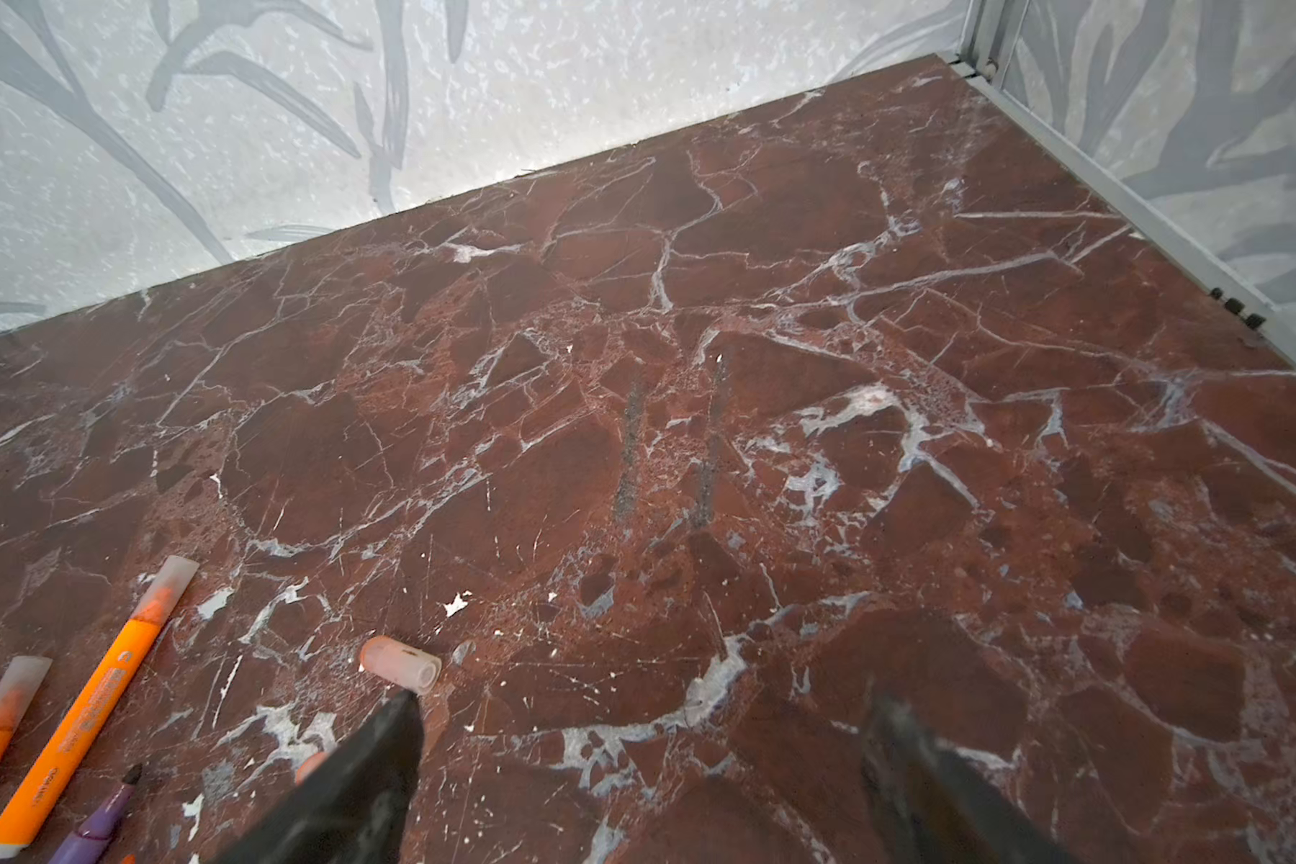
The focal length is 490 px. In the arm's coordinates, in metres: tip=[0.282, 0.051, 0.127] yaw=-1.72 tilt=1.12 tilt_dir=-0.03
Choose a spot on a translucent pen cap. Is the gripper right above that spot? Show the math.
Translucent pen cap: at (157, 604)
Going straight down, the gripper lands at: (705, 768)
Offset right in the picture ≈ -0.306 m
Offset up in the picture ≈ 0.082 m
Picture right, in the arm's axes = (cos(yaw), sin(yaw)) = (cos(-1.72), sin(-1.72)) = (-0.149, -0.989)
Picture up, in the arm's axes = (-sin(yaw), cos(yaw)) = (0.989, -0.149)
Move = offset right × picture right + offset up × picture up = -0.306 × (-0.149, -0.989) + 0.082 × (0.989, -0.149) = (0.127, 0.290) m
Goal = tip + move = (0.282, 0.051) + (0.127, 0.290) = (0.409, 0.341) m
Distance to move = √(0.127² + 0.290²) = 0.317 m
Lined up (within 0.02 m)? 0.317 ≥ 0.02, so no
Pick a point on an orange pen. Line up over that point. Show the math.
Orange pen: at (85, 730)
Going straight down, the gripper lands at: (705, 768)
Offset right in the picture ≈ -0.313 m
Offset up in the picture ≈ 0.024 m
Picture right, in the arm's axes = (cos(yaw), sin(yaw)) = (cos(-1.72), sin(-1.72)) = (-0.149, -0.989)
Picture up, in the arm's axes = (-sin(yaw), cos(yaw)) = (0.989, -0.149)
Move = offset right × picture right + offset up × picture up = -0.313 × (-0.149, -0.989) + 0.024 × (0.989, -0.149) = (0.070, 0.306) m
Goal = tip + move = (0.282, 0.051) + (0.070, 0.306) = (0.352, 0.357) m
Distance to move = √(0.070² + 0.306²) = 0.314 m
Already lined up (within 0.02 m)? 0.314 ≥ 0.02, so no
